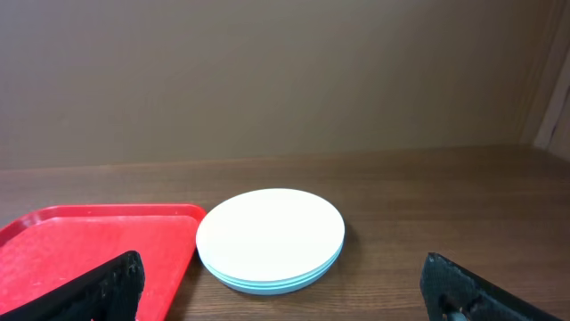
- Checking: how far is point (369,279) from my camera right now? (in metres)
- I'd estimate 0.313 m.
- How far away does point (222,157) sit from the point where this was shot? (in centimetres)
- About 63.2 cm from the camera.
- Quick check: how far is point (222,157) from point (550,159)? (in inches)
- I'd say 25.5 in.
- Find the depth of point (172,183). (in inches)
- I'd estimate 21.1 in.
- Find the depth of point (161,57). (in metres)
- Somewhere near 0.548 m.
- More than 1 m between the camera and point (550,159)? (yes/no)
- No
